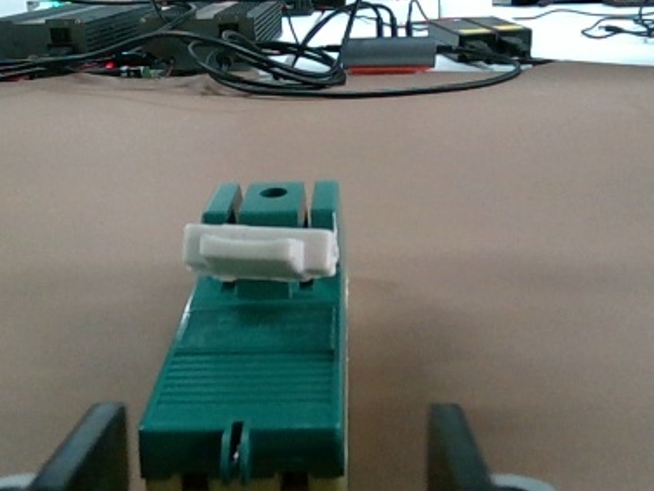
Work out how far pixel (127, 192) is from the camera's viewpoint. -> 36.4 centimetres
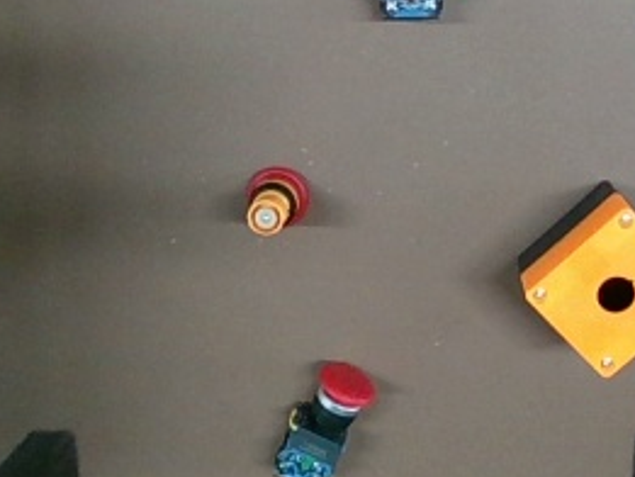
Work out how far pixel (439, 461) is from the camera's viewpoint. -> 63.7 centimetres
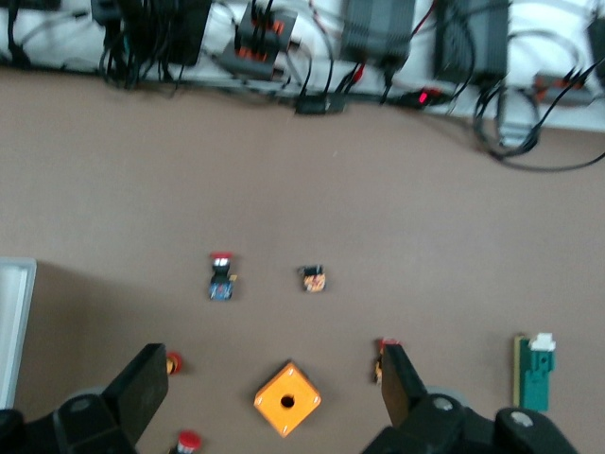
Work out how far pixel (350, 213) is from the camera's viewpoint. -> 65.9 centimetres
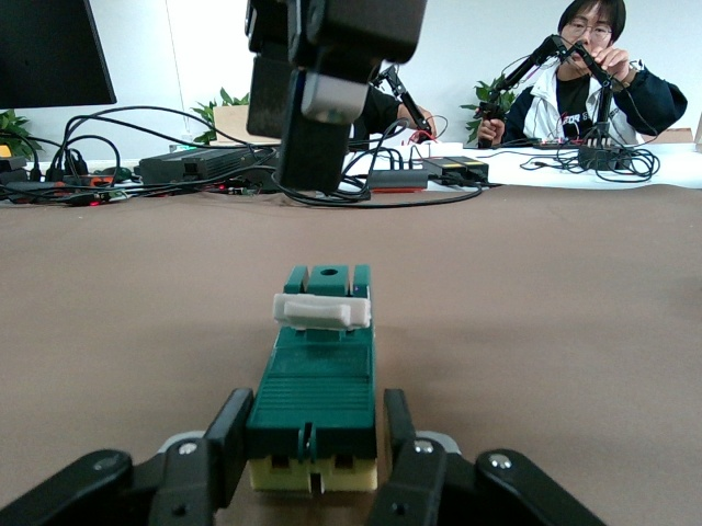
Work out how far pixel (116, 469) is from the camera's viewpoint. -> 10.5 centimetres
